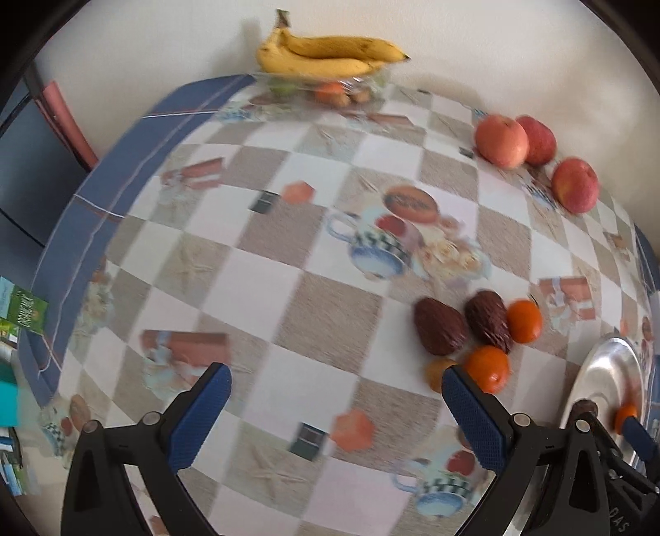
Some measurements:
1. Tell me if the spot at pixel (495, 186) is nearer to the camera than 3.8 in.
no
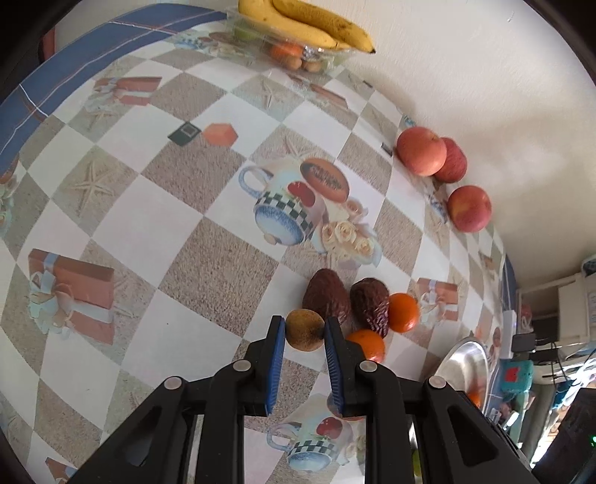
2. Tell me if the spot at pixel (326, 410) is nearer to the camera than 3 in.
no
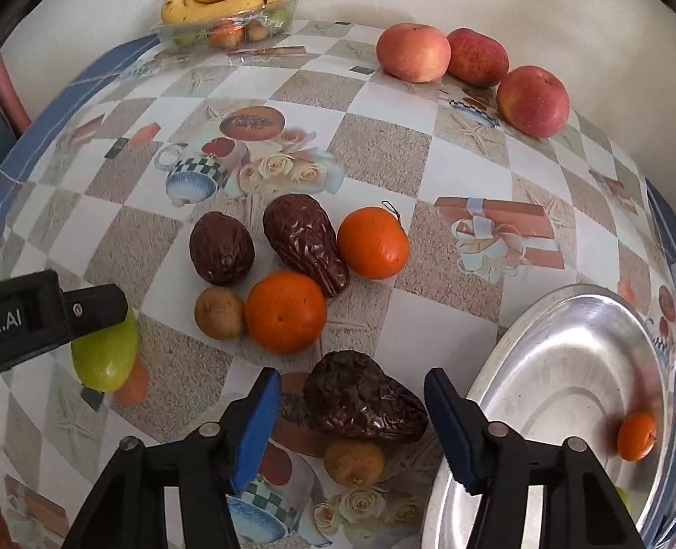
3. Tell me if the spot at pixel (503, 353) is nearer to the camera than 6 in.
yes
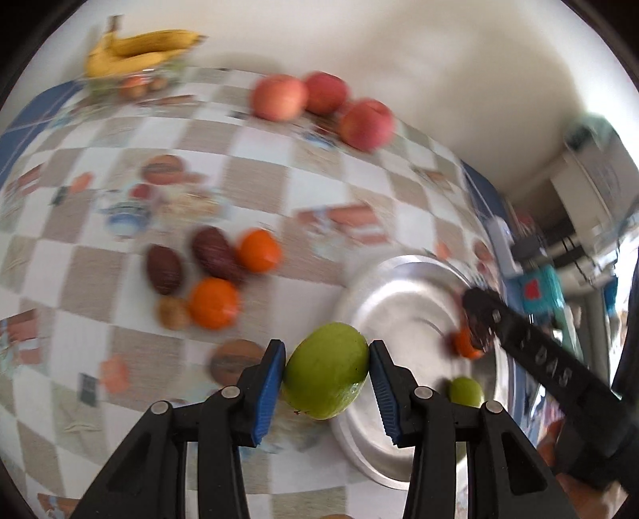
4. Tell me if the spot at pixel (383, 450) is nearer to the camera than 3 in.
no
